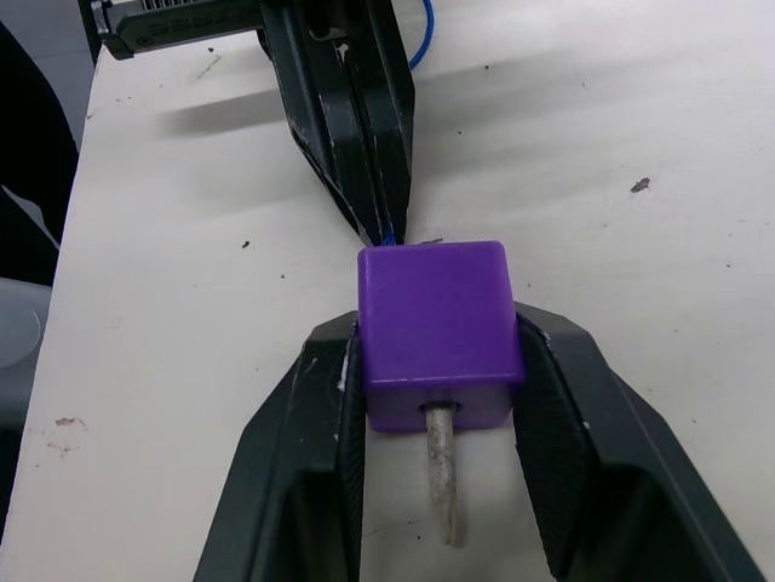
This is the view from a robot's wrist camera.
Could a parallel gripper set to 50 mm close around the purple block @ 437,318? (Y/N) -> Y
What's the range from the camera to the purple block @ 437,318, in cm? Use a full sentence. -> Seen from the camera, the purple block @ 437,318 lies at a depth of 8.2 cm.
